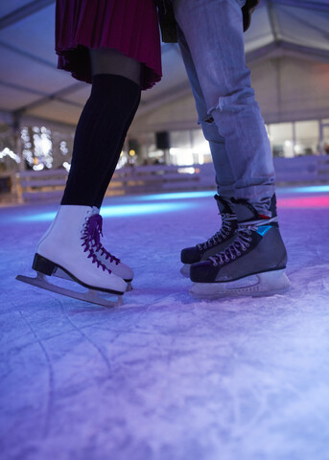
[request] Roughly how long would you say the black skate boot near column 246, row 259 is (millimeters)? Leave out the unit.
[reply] 317
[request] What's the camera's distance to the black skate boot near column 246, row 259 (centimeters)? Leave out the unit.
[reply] 175.4
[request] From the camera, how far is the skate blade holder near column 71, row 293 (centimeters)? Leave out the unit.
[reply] 166.7
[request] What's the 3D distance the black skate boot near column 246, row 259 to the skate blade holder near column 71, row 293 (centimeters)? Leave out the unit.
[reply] 47.2
